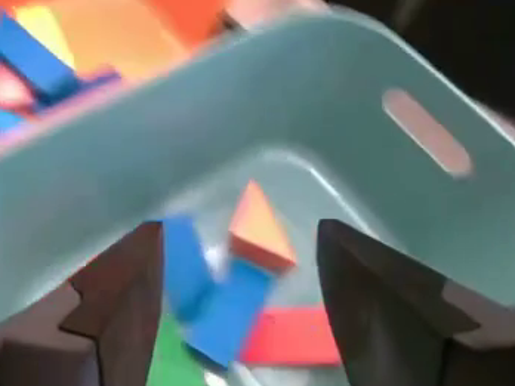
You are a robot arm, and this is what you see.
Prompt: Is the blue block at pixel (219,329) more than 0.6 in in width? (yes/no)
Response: Yes.

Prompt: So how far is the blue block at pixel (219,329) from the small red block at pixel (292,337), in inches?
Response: Just about 2 in.

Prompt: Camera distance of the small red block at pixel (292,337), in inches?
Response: Roughly 11 in from the viewpoint.

